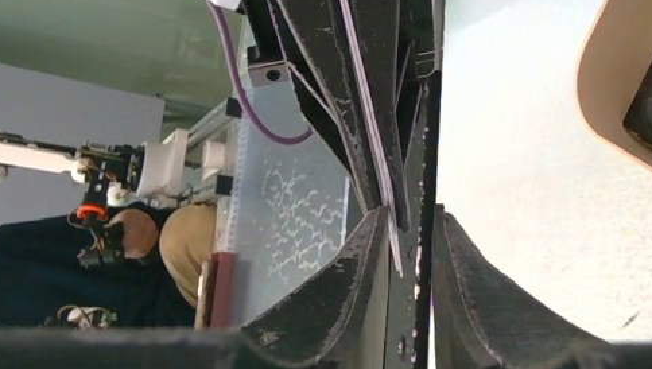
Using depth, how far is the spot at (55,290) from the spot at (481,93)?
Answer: Approx. 102.7 cm.
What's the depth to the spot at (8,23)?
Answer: Approx. 188.4 cm.
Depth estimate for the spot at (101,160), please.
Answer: Approx. 117.6 cm.
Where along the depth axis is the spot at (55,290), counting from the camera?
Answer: Approx. 118.6 cm.
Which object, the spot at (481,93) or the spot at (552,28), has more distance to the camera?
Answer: The spot at (481,93).
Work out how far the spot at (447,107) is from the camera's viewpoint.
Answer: Approx. 43.7 cm.
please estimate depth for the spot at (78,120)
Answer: Approx. 207.0 cm.
